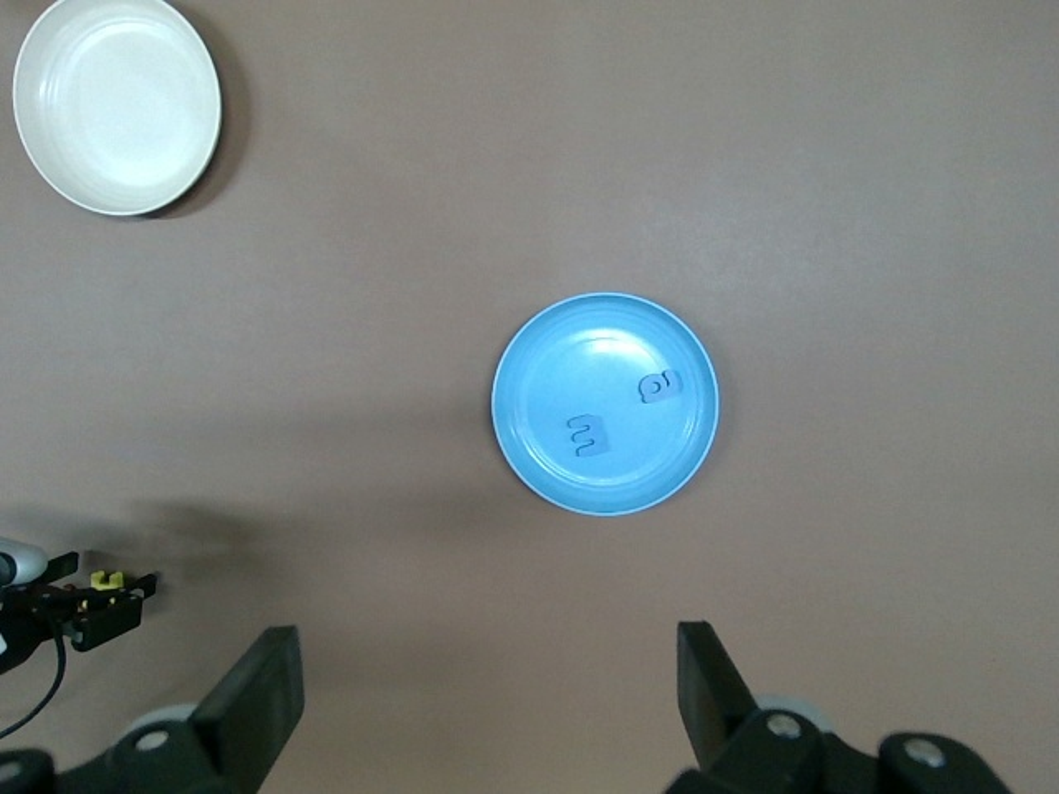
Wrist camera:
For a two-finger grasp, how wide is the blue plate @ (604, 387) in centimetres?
19.8cm.
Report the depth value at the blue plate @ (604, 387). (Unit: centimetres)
57.5cm.
